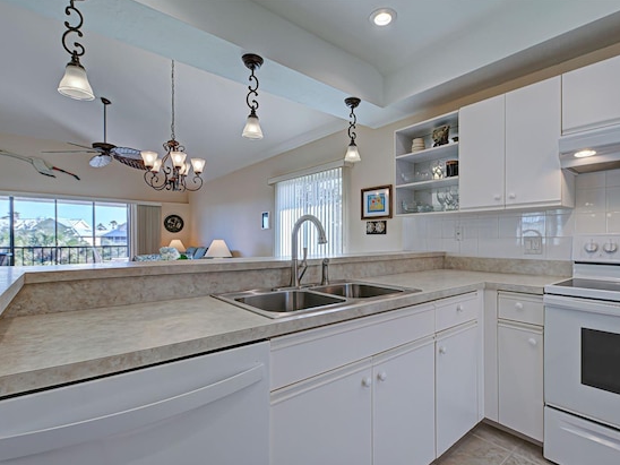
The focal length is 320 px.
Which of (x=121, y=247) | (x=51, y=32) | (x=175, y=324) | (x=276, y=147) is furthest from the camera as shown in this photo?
(x=121, y=247)

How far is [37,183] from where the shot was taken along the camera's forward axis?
21.8 ft

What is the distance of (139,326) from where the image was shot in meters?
1.00

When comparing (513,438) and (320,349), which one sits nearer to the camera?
(320,349)

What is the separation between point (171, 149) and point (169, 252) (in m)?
2.51

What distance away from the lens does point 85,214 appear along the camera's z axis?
738 cm

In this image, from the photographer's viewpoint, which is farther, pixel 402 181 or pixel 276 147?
pixel 276 147

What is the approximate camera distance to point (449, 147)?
2344 mm

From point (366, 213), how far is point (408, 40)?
1.66 meters

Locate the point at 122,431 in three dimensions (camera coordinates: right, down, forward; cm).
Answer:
(-41, 44, 74)

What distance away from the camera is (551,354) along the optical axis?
1568 millimetres

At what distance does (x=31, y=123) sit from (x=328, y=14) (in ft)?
21.3

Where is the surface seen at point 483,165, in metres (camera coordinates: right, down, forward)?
(1.16, -0.44, 2.12)

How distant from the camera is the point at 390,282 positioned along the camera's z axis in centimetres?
192

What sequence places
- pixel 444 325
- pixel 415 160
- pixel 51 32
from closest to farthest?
pixel 444 325 < pixel 415 160 < pixel 51 32

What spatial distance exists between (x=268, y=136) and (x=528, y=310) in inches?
161

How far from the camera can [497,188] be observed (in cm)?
205

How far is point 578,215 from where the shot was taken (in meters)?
1.96

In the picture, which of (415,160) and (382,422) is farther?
(415,160)

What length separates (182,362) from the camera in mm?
833

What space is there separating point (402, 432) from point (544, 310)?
960mm

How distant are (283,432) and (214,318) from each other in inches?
16.7

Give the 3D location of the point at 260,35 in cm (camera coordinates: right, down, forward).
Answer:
(-29, -120, 202)
